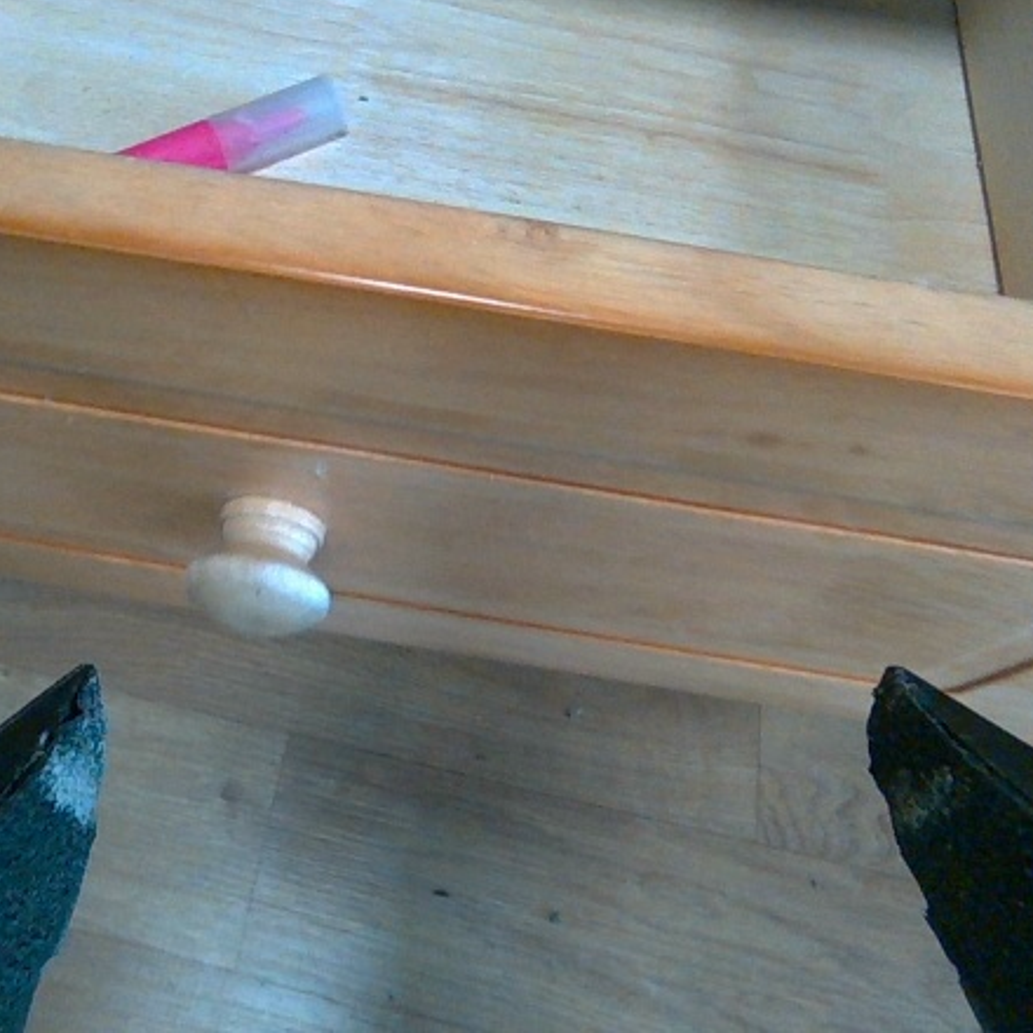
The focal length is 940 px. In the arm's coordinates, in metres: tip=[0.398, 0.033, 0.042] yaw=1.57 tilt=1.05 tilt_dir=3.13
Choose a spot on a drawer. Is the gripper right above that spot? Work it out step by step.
Drawer: pixel (416, 412)
Going straight down, the gripper lands at: (384, 947)
Offset right in the image ~ -0.005 m (measured parallel to the ground, though from here the point appears right of the landing spot)
Offset up in the image ~ 0.040 m
Image right, in the arm's axes = (cos(yaw), sin(yaw)) = (cos(1.57), sin(1.57)) = (0.001, 1.000)
Image up, in the arm's axes = (-sin(yaw), cos(yaw)) = (-1.000, 0.001)
Move = offset right * image right + offset up * image up = -0.005 * (0.001, 1.000) + 0.040 * (-1.000, 0.001) = (-0.040, -0.005) m
Target = tip + move = (0.398, 0.033) + (-0.040, -0.005) = (0.358, 0.028) m
Distance to move = sqrt((-0.040)**2 + (-0.005)**2) = 0.040 m
Lined up (within 0.02 m)? 0.040 >= 0.02, so no
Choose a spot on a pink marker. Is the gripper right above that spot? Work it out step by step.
Pink marker: pixel (242, 134)
Going straight down, the gripper lands at: (384, 947)
Offset right in the image ~ -0.047 m
Offset up in the image ~ 0.169 m
Image right, in the arm's axes = (cos(yaw), sin(yaw)) = (cos(1.57), sin(1.57)) = (0.001, 1.000)
Image up, in the arm's axes = (-sin(yaw), cos(yaw)) = (-1.000, 0.001)
Move = offset right * image right + offset up * image up = -0.047 * (0.001, 1.000) + 0.169 * (-1.000, 0.001) = (-0.169, -0.047) m
Target = tip + move = (0.398, 0.033) + (-0.169, -0.047) = (0.229, -0.014) m
Distance to move = sqrt((-0.169)**2 + (-0.047)**2) = 0.175 m
Lined up (within 0.02 m)? 0.175 >= 0.02, so no
